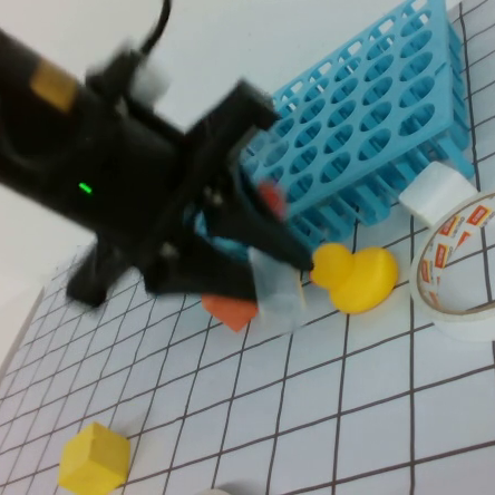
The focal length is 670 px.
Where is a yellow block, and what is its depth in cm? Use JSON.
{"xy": [94, 457], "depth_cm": 46.2}
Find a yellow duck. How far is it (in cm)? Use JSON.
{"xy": [357, 275], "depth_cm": 40.7}
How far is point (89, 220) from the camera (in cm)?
30.3
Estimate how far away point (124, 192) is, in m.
0.301
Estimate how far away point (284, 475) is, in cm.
37.7
